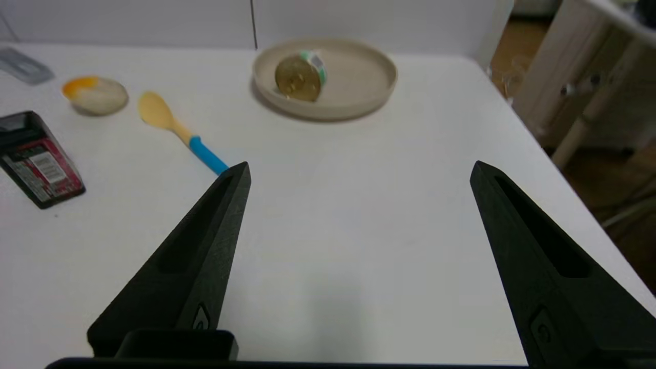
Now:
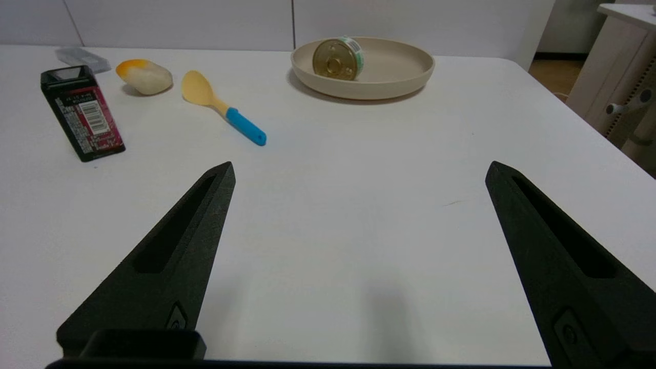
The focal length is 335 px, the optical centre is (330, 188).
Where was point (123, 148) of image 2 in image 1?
[83, 190]
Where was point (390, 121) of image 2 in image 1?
[354, 144]
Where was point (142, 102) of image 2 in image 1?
[96, 123]
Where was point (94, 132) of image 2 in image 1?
[50, 181]
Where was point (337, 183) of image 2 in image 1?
[303, 225]
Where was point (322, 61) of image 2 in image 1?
[285, 76]
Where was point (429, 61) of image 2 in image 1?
[393, 72]
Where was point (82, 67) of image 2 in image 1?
[28, 115]
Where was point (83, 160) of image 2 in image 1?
[41, 207]
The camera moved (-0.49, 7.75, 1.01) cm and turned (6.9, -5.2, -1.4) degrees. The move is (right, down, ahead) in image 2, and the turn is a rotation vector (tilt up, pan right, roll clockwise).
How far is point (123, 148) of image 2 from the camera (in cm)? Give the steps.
Same point in image 1: (83, 190)
Lens distortion: small
With the camera's turn undone = (83, 190) rotated by (-6.9, 5.2, 1.4) degrees = (125, 224)
Disparity in y = 224 - 148 = 76 px
Pixels from centre = 224 - 188 = 36 px
Depth = (focal length * move down - pixels from centre * move ahead) / disparity = (335 * 7.75 - 36 * 1.01) / 76 = (2596.25 - 36.36) / 76 = 2559.89 / 76 = 33.7 cm
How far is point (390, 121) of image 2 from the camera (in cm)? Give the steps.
Same point in image 1: (354, 144)
Lens distortion: small
With the camera's turn undone = (354, 144) rotated by (-6.9, 5.2, 1.4) degrees = (385, 185)
Disparity in y = 185 - 121 = 64 px
Pixels from centre = 185 - 188 = -3 px
Depth = (focal length * move down - pixels from centre * move ahead) / disparity = (335 * 7.75 - (-3) * 1.01) / 64 = (2596.25 - (-3.03)) / 64 = 2599.28 / 64 = 40.6 cm
